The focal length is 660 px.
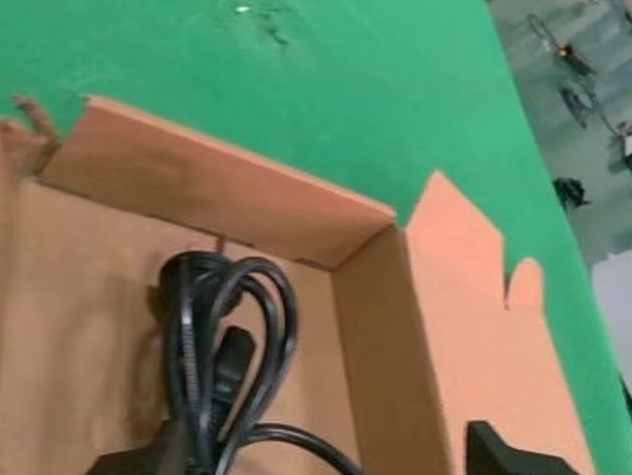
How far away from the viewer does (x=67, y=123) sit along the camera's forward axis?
298mm

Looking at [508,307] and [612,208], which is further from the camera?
[612,208]

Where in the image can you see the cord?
(228,343)

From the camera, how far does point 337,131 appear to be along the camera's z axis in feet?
1.467

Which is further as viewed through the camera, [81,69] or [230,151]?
[81,69]

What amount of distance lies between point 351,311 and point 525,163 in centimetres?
35.3

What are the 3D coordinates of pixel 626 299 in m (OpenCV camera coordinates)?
(0.963, 0.190, 2.106)

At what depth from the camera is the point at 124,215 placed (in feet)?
0.969

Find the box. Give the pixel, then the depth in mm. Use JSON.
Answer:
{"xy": [61, 292], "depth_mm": 259}

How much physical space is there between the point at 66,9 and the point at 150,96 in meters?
0.061

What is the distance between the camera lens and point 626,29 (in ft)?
16.908

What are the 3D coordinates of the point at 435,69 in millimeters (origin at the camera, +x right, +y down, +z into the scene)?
(108, -153, 597)

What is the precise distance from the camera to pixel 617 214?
3.183m

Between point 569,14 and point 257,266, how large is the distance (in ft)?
15.201

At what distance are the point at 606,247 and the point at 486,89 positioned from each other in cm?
247.7

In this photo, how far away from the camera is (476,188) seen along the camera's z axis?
21.52 inches

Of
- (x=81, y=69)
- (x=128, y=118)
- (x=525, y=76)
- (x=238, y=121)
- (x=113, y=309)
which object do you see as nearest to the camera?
(x=128, y=118)

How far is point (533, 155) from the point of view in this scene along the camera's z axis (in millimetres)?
662

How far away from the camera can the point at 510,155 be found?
24.59 inches
